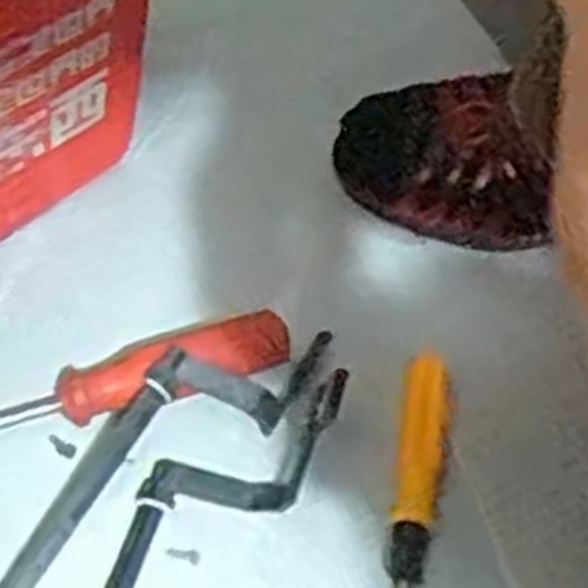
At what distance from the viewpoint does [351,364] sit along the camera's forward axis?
485mm

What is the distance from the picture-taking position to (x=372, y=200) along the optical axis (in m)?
0.520

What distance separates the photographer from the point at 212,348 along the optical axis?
457 millimetres

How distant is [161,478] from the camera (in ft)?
1.460

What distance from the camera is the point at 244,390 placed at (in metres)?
0.449

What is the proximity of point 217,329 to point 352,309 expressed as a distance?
77 millimetres

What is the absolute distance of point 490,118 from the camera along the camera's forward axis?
20.47 inches

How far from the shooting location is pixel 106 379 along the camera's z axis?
445 millimetres

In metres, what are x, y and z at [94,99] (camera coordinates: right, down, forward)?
(-0.086, -0.083, 0.462)

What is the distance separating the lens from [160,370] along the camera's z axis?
1.456 feet

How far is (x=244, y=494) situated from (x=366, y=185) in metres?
0.157

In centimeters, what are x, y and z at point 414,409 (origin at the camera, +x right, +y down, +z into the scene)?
(4.8, 4.6, 47.7)

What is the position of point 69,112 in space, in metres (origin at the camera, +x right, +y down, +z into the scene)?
(-0.095, -0.076, 0.453)

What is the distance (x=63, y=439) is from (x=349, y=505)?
0.381 ft

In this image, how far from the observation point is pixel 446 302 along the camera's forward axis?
0.513 meters

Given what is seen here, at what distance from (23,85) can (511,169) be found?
0.227 metres

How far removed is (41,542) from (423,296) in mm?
203
